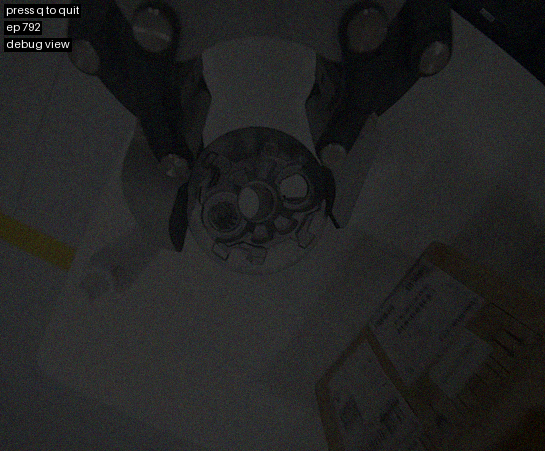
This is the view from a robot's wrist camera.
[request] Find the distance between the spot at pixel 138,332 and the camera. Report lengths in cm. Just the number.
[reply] 33.7
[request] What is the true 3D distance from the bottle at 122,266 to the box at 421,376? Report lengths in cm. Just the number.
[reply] 27.1
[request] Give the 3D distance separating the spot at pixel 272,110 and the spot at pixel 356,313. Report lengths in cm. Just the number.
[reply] 24.9
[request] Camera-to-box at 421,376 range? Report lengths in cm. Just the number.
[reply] 25.4
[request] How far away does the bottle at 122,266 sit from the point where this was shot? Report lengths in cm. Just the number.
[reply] 21.0
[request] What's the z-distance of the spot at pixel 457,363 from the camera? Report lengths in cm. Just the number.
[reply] 23.5
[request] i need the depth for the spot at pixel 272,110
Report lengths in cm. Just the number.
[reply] 29.8
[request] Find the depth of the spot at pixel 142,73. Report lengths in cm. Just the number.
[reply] 6.5
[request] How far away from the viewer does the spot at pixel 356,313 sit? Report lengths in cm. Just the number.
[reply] 35.5
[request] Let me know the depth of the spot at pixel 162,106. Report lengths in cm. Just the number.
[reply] 7.1
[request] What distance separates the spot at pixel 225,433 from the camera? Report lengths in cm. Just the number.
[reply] 38.0
